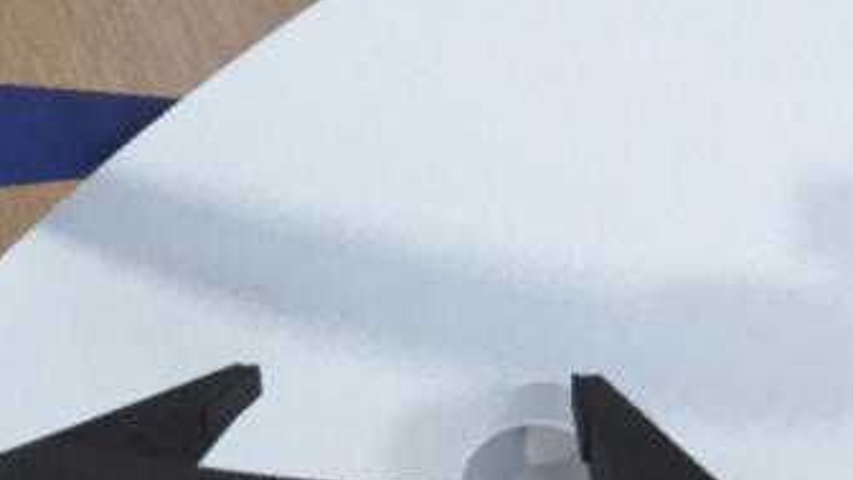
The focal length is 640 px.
[request] Tell me whether the cup sits left of the fingers.
[reply] No
[request] What is the surface at <283, 110>'s position relative to the fingertips, in the tool frame? Say it as you would aloud.
[reply] Eleven centimetres left; nine centimetres up; twenty centimetres forward
[request] Give the up/down error between the gripper's forward axis and the cup, measured in the wrist camera view. Say it as you would aloud.
[reply] Twelve centimetres down
[request] what move, relative to the hand itself, reaches the surface at <681, 417>
Say it as you would aloud.
[reply] Twelve centimetres right; ten centimetres down; nineteen centimetres forward
[request] How far forward, along the gripper's axis, is the cup from the tips of the jaws? Say it as you would aloud.
[reply] Nineteen centimetres
